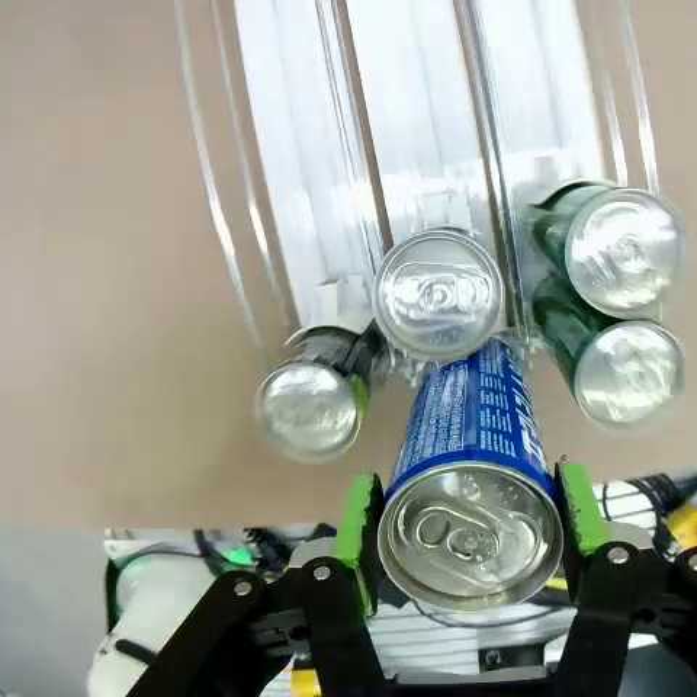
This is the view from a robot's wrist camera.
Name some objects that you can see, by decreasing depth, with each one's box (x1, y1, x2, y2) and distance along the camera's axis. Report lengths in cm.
1. silver soda can: [256, 327, 383, 462], 24.2 cm
2. green soda can: [533, 274, 684, 427], 21.3 cm
3. silver soda can: [373, 228, 504, 362], 20.4 cm
4. green soda can: [526, 182, 684, 318], 19.4 cm
5. silver soda can: [379, 340, 562, 611], 12.8 cm

